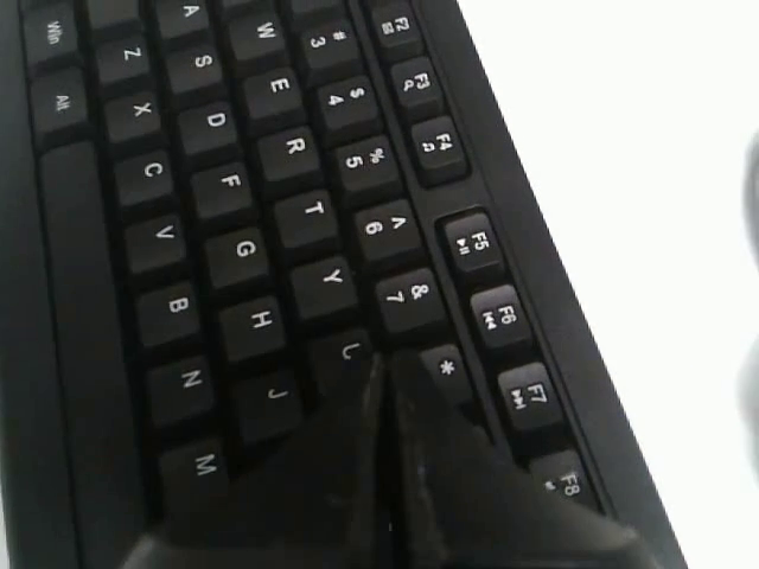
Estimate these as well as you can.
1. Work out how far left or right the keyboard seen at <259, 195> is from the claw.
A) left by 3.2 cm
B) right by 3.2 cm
A
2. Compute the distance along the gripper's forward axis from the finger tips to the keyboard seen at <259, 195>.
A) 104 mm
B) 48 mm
B
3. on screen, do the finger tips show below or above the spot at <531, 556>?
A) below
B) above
B
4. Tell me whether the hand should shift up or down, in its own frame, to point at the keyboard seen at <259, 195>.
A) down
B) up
B
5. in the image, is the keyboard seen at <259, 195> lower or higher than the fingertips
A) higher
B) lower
A
